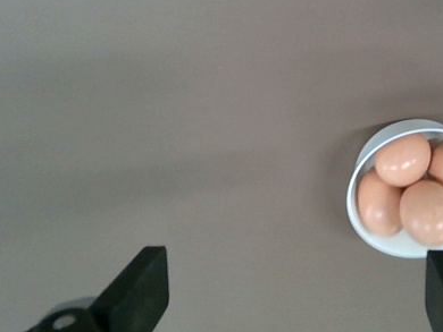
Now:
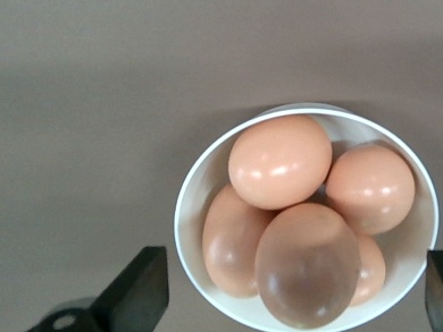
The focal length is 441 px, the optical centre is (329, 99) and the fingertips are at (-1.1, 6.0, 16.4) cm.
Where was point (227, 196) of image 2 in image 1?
[370, 181]
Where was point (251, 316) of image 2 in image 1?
[399, 247]
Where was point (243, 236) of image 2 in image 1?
[387, 202]
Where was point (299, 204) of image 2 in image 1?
[417, 181]
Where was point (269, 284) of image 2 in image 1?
[413, 224]
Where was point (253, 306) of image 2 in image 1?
[399, 240]
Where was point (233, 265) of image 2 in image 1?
[383, 219]
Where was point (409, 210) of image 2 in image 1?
out of view
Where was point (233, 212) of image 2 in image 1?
[378, 190]
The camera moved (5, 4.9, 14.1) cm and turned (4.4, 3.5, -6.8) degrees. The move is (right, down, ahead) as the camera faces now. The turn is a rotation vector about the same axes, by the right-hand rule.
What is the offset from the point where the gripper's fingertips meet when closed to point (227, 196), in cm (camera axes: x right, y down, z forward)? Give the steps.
In image 1: (370, 181)
Lens distortion: small
Without the rotation = (370, 181) rotated by (-4.4, -3.5, 6.8) degrees = (331, 219)
Parallax in x = 331 - 227 = 104 px
Pixels from centre = 331 - 329 = 2 px
Depth = (focal length · move right - pixels from centre · move ahead) / parallax = (441 · 5 - 2 · 14.1) / 104 = (2205 - 28.2) / 104 = 2176.8 / 104 = 20.9 cm
Right of the camera = (x - centre x) · depth / focal length = (227 - 329) · 20.9 / 441 = -4.8 cm
Down from the camera = (y - centre y) · depth / focal length = (196 - 99) · 20.9 / 441 = 4.6 cm
Offset = (right, down, depth) - fingertips = (-4.8, 4.6, 20.9) - (-1.1, 6.0, 16.4) = (-3.7, -1.4, 4.5) cm
Between the fingers? no
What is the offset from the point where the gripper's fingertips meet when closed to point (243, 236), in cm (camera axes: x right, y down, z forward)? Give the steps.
In image 1: (387, 202)
Lens distortion: small
Without the rotation = (387, 202) rotated by (-4.4, -3.5, 6.8) degrees = (346, 242)
Parallax in x = 346 - 243 = 103 px
Pixels from centre = 346 - 329 = 17 px
Depth = (focal length · move right - pixels from centre · move ahead) / parallax = (441 · 5 - 17 · 14.1) / 103 = (2205 - 239.7) / 103 = 1965.3 / 103 = 19.1 cm
Right of the camera = (x - centre x) · depth / focal length = (243 - 329) · 19.1 / 441 = -3.7 cm
Down from the camera = (y - centre y) · depth / focal length = (236 - 99) · 19.1 / 441 = 5.9 cm
Offset = (right, down, depth) - fingertips = (-3.7, 5.9, 19.1) - (-1.1, 6.0, 16.4) = (-2.6, -0.1, 2.7) cm
Between the fingers? no
